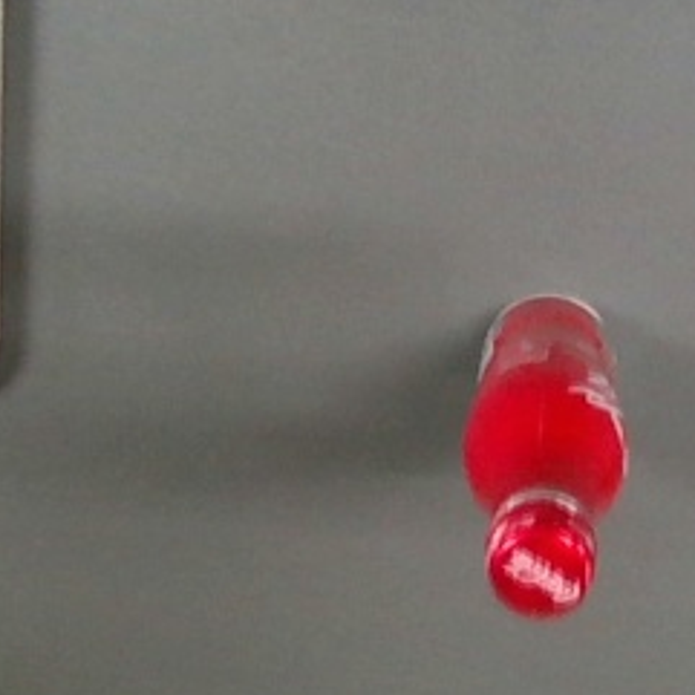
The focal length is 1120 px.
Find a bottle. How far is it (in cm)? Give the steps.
Pixel: (546, 434)
Edge pixels: (465, 457), (627, 457)
Size in the image = 627 - 465 = 162 px
Physical size ~ 4.7 cm
Distance from the camera = focal length * physical size / size in the image = 1120 * 4.7 / 162 = 32.5 cm
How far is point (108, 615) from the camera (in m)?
0.488
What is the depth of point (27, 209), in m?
0.436
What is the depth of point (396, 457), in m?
0.461
